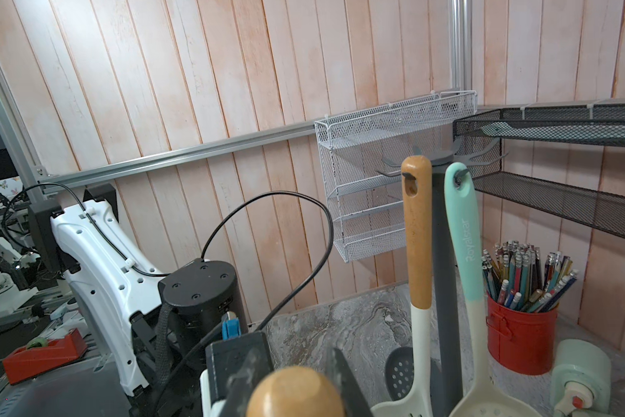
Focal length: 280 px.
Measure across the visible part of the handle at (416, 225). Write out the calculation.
Real span ≈ 12.8 cm
Edge pixels: (416, 155), (416, 307)
Apparent span = 307 - 155 = 152 px
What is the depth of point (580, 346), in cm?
39.7
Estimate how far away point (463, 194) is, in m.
0.200
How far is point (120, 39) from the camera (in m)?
0.603
